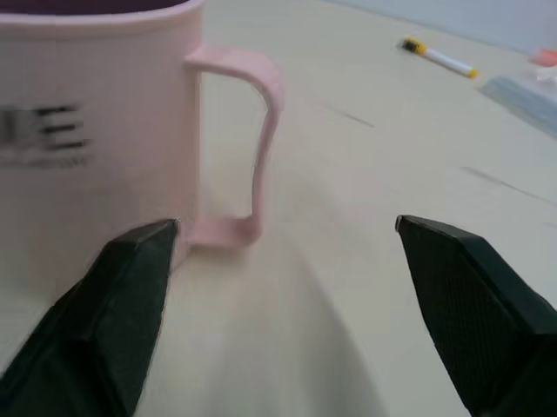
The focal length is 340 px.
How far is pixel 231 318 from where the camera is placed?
0.137m

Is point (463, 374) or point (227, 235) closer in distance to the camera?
point (463, 374)

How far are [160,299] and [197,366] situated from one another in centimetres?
5.2

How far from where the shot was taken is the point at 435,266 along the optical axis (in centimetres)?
8.1

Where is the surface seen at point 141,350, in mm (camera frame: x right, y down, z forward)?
(-28, 30, 72)

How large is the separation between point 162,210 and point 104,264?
49 millimetres

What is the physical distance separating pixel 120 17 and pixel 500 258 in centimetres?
9.5

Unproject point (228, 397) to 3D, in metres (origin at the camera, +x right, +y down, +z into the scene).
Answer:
(-0.015, 0.065, 0.116)

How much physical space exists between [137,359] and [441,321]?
67mm

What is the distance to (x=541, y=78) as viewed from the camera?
41.9 cm

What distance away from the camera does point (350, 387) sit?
0.121m

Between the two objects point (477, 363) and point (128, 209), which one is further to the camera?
point (128, 209)

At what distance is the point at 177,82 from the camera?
0.313 feet

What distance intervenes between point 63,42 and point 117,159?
1.15 inches

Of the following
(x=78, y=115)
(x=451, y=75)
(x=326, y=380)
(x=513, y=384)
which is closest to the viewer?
(x=513, y=384)

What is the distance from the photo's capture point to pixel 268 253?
159 millimetres

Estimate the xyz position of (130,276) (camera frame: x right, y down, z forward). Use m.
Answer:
(-0.028, 0.014, 0.067)

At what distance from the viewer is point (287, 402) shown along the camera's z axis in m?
0.116

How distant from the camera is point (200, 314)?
13.7cm

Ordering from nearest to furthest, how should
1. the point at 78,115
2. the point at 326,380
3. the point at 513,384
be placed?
the point at 513,384
the point at 78,115
the point at 326,380

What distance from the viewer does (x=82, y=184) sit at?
9.0 cm

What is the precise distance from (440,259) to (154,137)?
80 mm
